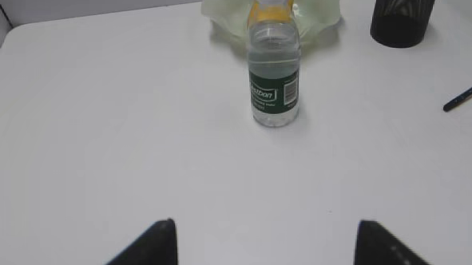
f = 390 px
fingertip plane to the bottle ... 31 cm
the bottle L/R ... Right
